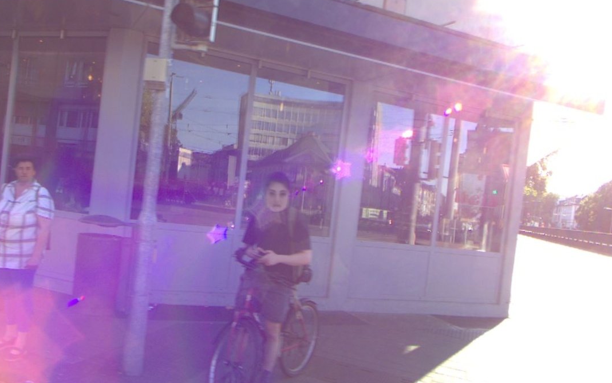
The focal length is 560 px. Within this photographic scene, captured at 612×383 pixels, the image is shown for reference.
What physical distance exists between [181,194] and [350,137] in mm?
5675

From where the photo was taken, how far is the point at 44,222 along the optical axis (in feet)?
14.6

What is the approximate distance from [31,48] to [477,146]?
10550 mm

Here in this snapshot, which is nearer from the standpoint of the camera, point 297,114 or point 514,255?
point 514,255

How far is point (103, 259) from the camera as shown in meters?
4.13

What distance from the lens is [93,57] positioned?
10136 millimetres

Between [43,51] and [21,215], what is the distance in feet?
22.4

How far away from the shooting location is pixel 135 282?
14.3 ft

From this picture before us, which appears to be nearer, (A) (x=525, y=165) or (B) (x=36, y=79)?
(A) (x=525, y=165)

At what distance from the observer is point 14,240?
4.34 m

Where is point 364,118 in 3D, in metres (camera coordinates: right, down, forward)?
(0.80, -0.96, 8.01)

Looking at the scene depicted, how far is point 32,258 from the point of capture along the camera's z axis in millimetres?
4409

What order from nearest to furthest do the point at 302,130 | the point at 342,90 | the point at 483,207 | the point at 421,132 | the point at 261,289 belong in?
the point at 261,289 → the point at 342,90 → the point at 483,207 → the point at 421,132 → the point at 302,130

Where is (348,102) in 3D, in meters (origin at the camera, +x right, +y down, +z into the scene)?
(0.57, -1.18, 7.95)

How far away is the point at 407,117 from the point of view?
522 inches

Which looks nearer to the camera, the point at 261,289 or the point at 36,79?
the point at 261,289

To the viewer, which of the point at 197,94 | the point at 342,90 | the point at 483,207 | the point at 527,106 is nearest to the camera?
the point at 342,90

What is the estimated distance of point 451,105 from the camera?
8674mm

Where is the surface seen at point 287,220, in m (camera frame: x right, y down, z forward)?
(-0.15, 0.22, 4.35)

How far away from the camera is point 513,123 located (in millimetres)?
9673

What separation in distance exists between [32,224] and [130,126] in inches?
91.4

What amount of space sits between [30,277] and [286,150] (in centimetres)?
1147

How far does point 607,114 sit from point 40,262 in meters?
8.25
